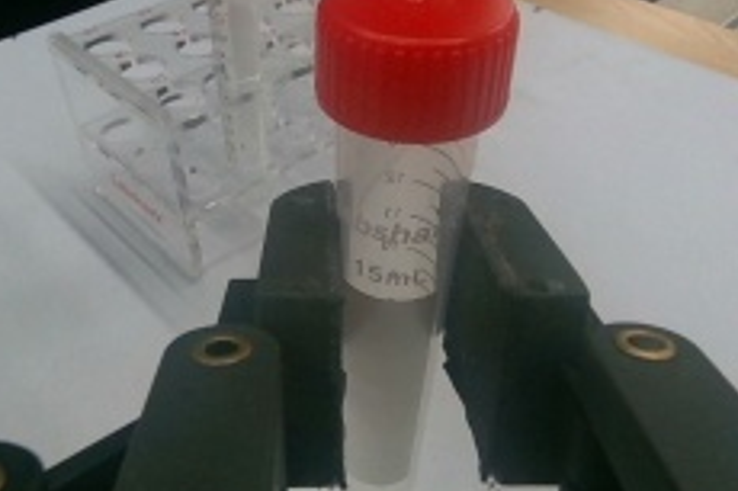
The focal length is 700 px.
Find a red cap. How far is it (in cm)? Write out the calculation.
Pixel: (415, 24)
Endpoints: (316, 46), (511, 62)
Size in the image = √((511 − 316)² + (62 − 46)²) = 196 px
True size ≈ 1.9 cm
Distance from the camera = focal length × true size / size in the image = 700 × 1.9 / 196 = 6.8 cm
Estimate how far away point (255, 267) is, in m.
0.272
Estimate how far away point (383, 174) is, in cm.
7.5
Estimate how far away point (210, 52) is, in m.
0.260
